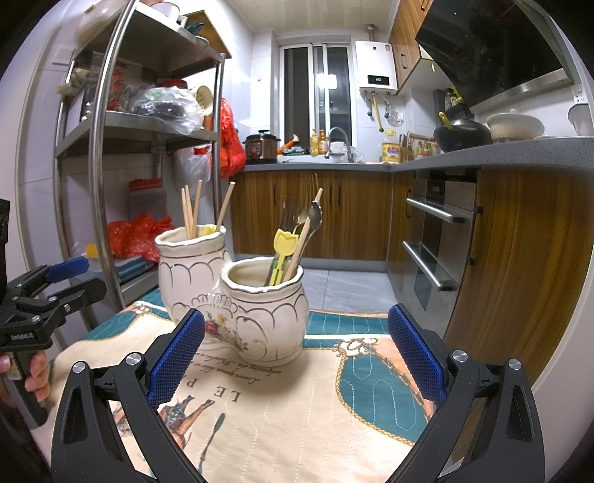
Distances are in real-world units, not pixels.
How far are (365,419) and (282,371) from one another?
3.90 inches

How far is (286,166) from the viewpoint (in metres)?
1.521

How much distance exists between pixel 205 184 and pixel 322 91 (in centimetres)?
157.9

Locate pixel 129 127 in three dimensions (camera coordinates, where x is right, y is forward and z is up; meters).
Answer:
(-0.408, 0.389, 0.285)

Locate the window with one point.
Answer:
[316, 100]

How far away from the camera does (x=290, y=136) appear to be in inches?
81.32

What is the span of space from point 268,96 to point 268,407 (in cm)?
219.0

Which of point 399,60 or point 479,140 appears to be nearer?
point 479,140

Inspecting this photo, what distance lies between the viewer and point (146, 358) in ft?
0.207

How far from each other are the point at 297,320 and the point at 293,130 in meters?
2.191

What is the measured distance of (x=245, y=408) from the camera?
0.533ft

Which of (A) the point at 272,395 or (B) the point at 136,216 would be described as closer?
(A) the point at 272,395

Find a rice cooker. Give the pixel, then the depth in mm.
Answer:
(260, 144), 1615 mm

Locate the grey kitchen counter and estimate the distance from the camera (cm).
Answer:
(482, 154), 34.5 cm

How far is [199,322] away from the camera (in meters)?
0.100

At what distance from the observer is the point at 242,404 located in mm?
167

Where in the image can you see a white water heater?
[375, 75]

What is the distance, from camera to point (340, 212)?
1.546 metres

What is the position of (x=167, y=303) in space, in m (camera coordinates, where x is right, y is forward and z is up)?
(-0.140, 0.211, -0.062)

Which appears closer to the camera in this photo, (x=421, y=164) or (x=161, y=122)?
(x=161, y=122)

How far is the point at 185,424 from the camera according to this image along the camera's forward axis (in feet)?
0.436
